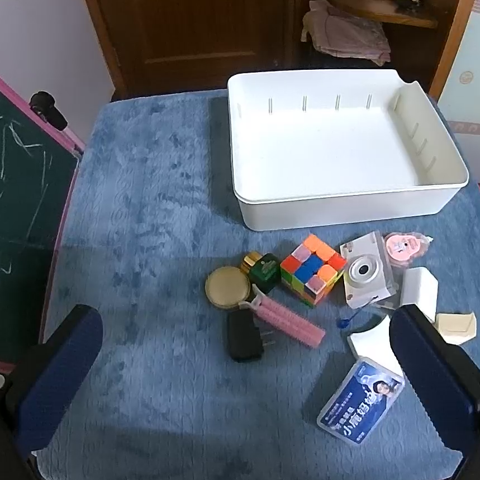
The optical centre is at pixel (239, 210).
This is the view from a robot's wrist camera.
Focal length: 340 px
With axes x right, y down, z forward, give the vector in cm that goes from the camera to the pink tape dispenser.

(21.1, 4.9, 41.0)

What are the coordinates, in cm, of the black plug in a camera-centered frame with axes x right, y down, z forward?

(0.2, 13.9, 35.9)

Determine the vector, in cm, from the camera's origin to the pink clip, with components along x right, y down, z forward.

(5.2, 12.6, 36.5)

